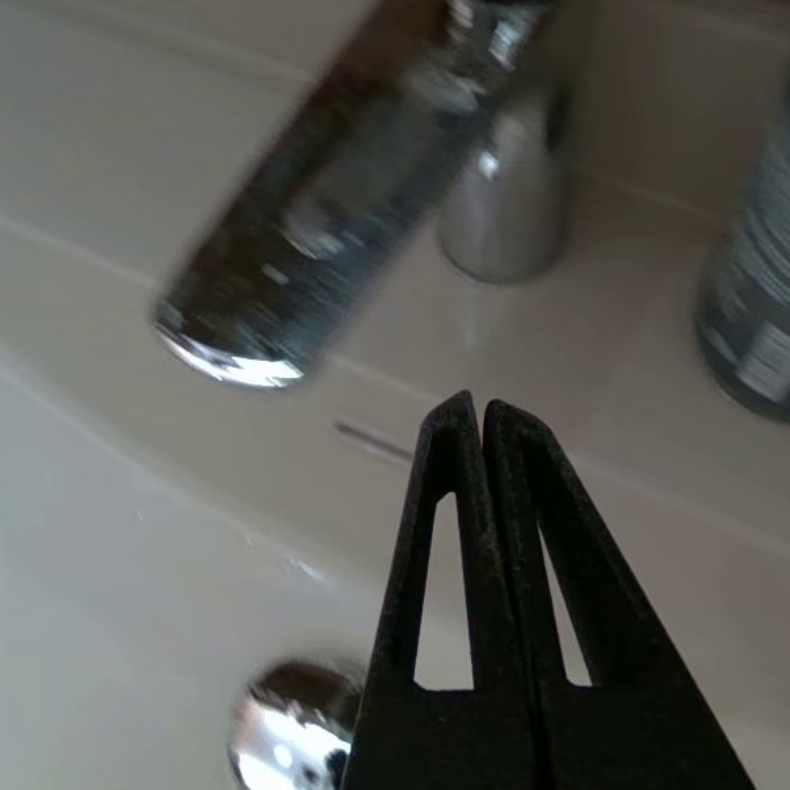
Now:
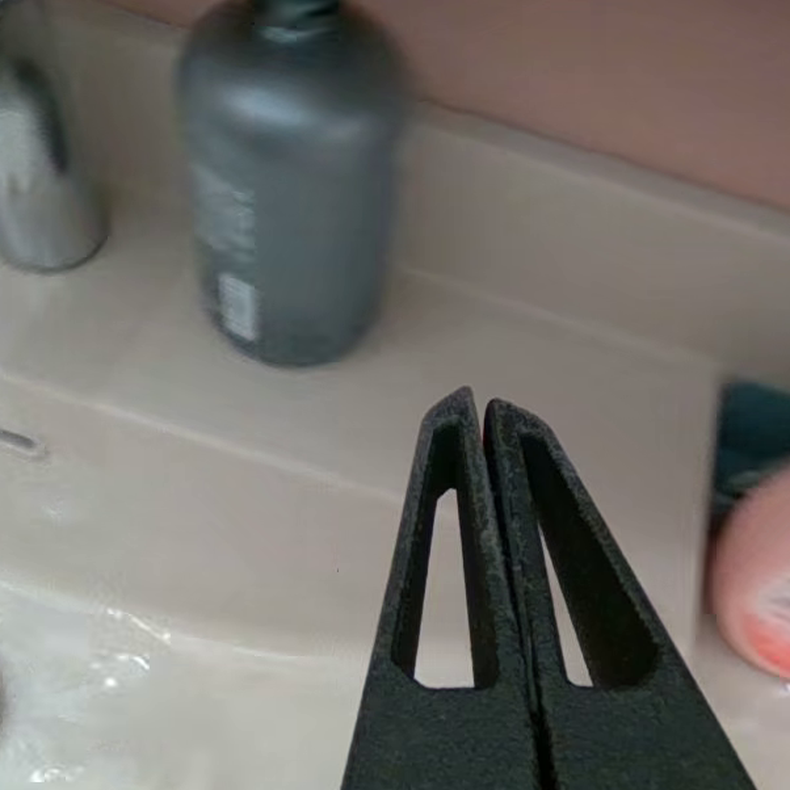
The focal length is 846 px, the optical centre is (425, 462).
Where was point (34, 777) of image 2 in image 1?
out of view
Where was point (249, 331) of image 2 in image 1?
[776, 390]
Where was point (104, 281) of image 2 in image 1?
[563, 297]
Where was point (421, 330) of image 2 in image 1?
out of view
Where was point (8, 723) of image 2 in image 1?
hidden
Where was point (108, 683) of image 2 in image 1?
hidden
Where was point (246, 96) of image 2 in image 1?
out of view
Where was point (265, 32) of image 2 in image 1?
out of view
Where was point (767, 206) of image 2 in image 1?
out of view
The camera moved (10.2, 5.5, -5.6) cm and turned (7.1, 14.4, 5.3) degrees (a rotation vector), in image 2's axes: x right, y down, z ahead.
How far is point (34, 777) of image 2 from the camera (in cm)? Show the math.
Match in image 1: out of view, so can't triangulate
Depth ≈ 36.2 cm
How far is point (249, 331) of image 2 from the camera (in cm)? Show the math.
Match in image 1: (776, 390)
Lens distortion: small
Without the rotation = (776, 390) rotated by (-7.1, -14.4, -5.3) degrees = (542, 476)
Parallax in x = 542 - 249 = 293 px
Pixels from centre = 542 - 425 = 117 px
Depth = (focal length * move right - pixels from centre * move ahead) / parallax = (846 * 10.2 - 117 * (-5.6)) / 293 = (8629.2 - (-655.2)) / 293 = 9284.4 / 293 = 31.7 cm
